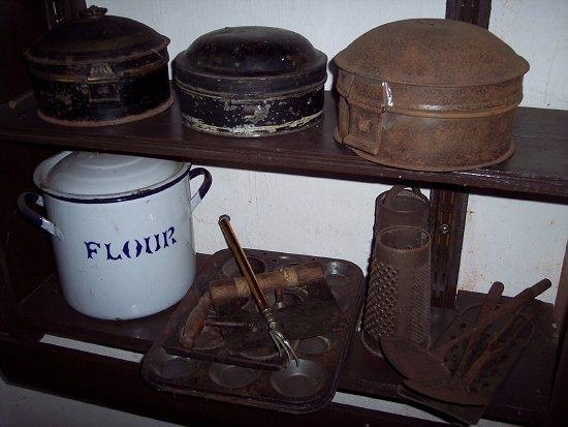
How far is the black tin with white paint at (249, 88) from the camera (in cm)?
87.1
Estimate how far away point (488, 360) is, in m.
0.93
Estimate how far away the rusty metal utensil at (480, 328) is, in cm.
106.4
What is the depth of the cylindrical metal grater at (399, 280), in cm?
96.5
